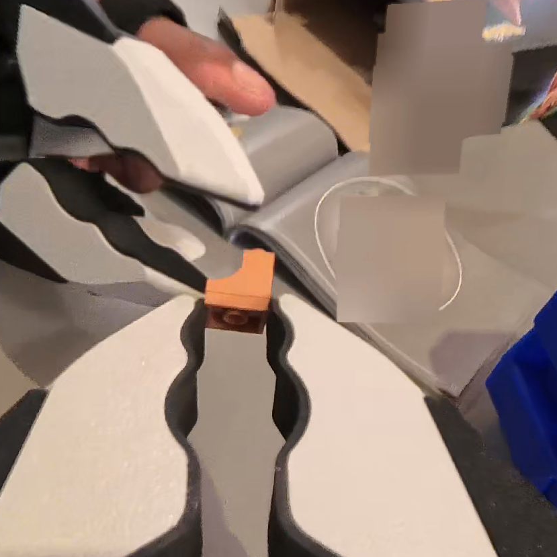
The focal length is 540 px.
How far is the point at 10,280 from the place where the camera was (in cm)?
31.3

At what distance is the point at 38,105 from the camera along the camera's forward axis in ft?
0.54

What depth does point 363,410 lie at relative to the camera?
9.1cm

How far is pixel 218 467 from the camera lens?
25.5cm
